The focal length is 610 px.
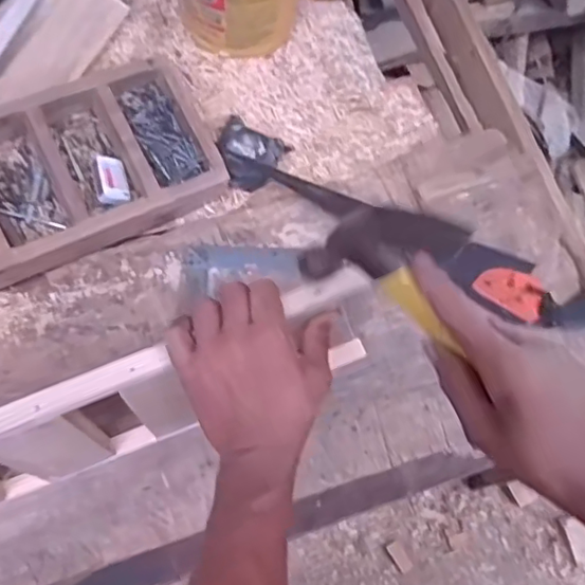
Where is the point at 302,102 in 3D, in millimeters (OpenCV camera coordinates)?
(10, -263, 866)

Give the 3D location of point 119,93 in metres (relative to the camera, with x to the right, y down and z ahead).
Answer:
(-0.214, -0.244, 0.748)

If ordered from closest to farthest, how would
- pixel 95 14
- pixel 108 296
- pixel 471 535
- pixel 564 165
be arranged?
pixel 108 296 < pixel 95 14 < pixel 471 535 < pixel 564 165

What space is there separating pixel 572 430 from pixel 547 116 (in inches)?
48.68

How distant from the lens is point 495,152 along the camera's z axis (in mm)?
844

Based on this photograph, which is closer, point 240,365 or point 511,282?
point 240,365

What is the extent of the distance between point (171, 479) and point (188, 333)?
26.5cm

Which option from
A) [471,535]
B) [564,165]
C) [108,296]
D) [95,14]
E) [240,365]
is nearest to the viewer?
[240,365]

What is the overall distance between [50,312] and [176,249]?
0.169 m

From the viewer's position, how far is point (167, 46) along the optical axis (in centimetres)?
84.0

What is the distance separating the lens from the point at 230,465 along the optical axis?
43.8 cm

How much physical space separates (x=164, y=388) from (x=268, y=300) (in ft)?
0.389

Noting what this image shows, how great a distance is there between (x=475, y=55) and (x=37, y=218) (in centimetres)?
69.8

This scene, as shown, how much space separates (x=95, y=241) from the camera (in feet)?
2.271

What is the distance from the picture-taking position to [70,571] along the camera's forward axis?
0.608 metres

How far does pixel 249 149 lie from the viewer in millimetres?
791

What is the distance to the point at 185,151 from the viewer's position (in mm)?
759

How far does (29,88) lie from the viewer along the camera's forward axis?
0.770m

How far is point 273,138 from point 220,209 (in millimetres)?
122

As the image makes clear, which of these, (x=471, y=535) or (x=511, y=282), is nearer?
(x=511, y=282)

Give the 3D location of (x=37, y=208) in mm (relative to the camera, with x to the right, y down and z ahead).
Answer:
(-305, -100, 715)

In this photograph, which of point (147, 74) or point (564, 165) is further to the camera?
point (564, 165)

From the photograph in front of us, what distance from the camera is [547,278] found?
2.540 feet
